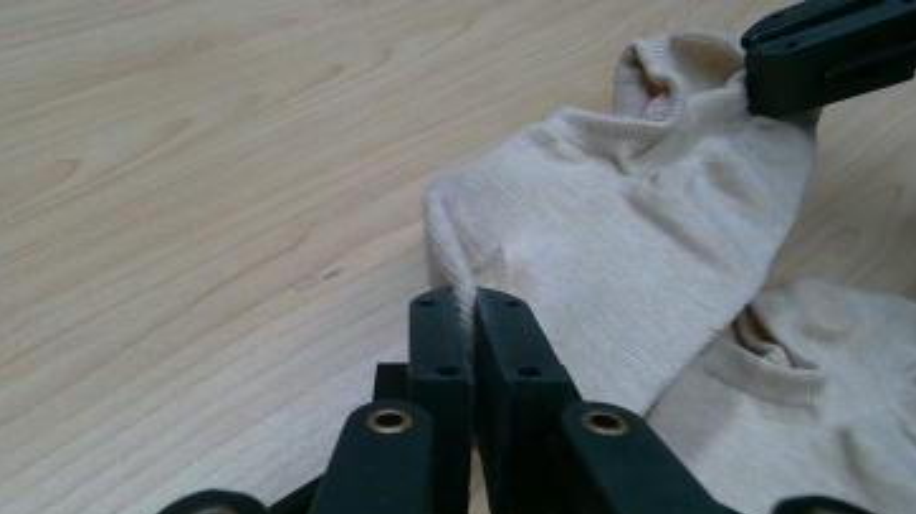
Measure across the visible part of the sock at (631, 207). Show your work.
Actual size ≈ 7.9 cm
Edge pixels: (542, 123), (739, 310)
Size in pixels = √((739 − 542)² + (310 − 123)²) = 272 px
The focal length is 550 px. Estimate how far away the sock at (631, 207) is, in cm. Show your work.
Distance from the camera = focal length × actual size / size in pixels = 550 × 7.9 / 272 = 16.0 cm
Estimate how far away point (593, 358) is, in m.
0.119
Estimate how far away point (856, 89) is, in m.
0.160
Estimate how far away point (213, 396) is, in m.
0.162
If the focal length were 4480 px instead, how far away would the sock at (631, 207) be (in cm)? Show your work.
Distance from the camera = focal length × actual size / size in pixels = 4480 × 7.9 / 272 = 130.1 cm
